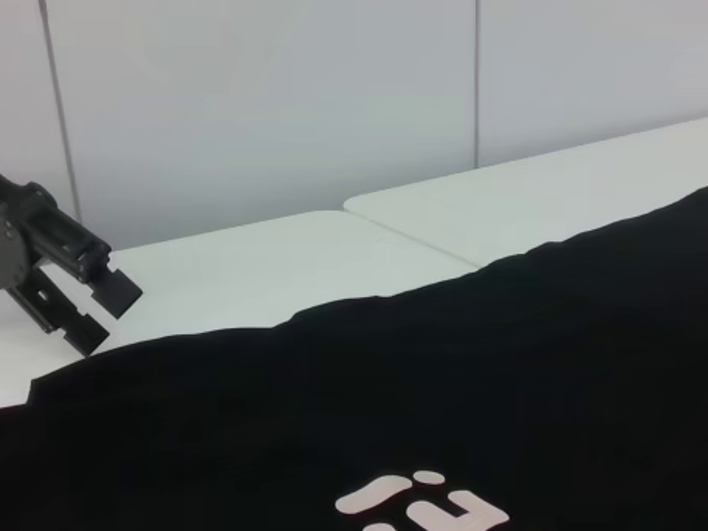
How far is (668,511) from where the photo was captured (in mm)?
384

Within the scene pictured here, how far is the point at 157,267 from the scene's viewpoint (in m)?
0.710

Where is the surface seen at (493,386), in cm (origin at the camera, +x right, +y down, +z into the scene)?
(7.3, 6.3, 49.1)

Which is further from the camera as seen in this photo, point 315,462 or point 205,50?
point 205,50

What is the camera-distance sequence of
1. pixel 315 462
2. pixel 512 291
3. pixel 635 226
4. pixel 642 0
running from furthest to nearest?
pixel 642 0
pixel 635 226
pixel 512 291
pixel 315 462

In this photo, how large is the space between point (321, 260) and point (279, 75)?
0.209 m

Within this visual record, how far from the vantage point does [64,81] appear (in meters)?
0.747

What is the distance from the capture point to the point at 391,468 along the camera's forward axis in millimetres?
421

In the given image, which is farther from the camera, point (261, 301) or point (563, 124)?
point (563, 124)

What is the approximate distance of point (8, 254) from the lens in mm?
533

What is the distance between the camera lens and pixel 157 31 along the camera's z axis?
0.769 meters

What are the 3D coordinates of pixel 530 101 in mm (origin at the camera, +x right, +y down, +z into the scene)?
(178, -166, 957)

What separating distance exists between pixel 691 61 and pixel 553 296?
54.7cm

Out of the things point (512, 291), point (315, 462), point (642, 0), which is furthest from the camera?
point (642, 0)

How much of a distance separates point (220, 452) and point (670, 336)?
0.267m

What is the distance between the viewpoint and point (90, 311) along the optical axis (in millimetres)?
628

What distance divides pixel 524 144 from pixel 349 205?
233 mm

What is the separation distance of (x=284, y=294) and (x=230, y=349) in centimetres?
9.9

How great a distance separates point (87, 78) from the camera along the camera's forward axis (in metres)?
0.754

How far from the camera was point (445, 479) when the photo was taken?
411mm

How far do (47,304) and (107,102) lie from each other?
9.99 inches

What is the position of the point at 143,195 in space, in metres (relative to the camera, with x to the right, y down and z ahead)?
(-0.180, -0.060, 0.800)

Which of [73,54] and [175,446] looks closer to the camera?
[175,446]
